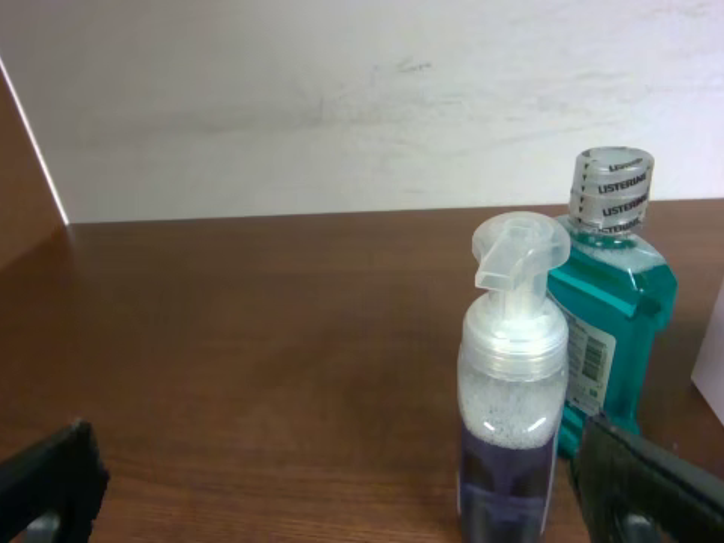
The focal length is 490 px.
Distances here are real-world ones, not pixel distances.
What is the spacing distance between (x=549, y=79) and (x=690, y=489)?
55.5 centimetres

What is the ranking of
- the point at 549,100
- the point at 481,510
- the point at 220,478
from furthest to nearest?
1. the point at 549,100
2. the point at 220,478
3. the point at 481,510

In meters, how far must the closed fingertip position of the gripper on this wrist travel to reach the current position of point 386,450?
0.23

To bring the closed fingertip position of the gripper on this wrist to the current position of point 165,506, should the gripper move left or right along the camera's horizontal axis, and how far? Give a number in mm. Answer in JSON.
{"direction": "left", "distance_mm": 115}

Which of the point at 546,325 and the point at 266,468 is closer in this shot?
the point at 546,325

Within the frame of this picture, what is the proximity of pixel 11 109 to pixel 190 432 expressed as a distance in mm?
569

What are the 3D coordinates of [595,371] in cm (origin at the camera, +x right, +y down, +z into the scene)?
(12.0, 5.2, 25.6)

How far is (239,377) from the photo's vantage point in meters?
0.38

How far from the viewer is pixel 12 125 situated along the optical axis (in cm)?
63.9

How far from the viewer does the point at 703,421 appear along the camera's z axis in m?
0.31

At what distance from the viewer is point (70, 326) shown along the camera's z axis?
0.47m

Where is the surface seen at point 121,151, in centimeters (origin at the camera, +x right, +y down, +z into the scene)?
(-33.2, -16.5, 66.0)

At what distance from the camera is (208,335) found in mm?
439

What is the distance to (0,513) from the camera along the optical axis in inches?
2.58

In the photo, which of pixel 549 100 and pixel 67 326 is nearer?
pixel 67 326

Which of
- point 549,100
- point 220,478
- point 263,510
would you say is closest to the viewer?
point 263,510

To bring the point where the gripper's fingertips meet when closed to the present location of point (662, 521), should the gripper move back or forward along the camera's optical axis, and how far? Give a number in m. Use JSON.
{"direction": "back", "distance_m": 0.023}

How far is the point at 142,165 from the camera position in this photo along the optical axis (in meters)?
0.67

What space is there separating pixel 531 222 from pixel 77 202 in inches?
28.15

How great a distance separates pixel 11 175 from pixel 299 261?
42.7cm

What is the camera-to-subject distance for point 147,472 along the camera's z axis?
1.025 ft

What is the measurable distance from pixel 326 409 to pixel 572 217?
0.677 feet

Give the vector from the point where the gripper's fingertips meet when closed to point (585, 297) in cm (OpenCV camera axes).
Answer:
(11.4, -2.1, 14.8)

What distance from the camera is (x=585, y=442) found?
0.307ft

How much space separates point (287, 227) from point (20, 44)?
41.4 centimetres

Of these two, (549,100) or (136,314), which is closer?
(136,314)

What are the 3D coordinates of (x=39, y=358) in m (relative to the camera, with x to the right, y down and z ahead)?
(-0.294, 0.079, 0.432)
